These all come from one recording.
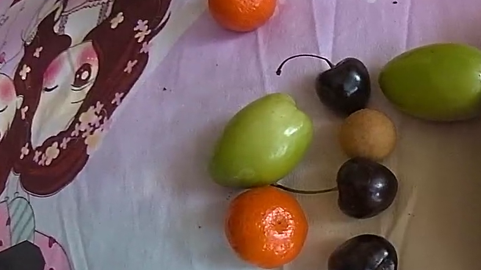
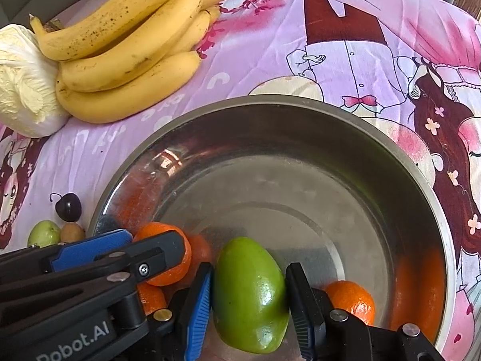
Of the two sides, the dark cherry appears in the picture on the left.
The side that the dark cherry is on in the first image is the right.
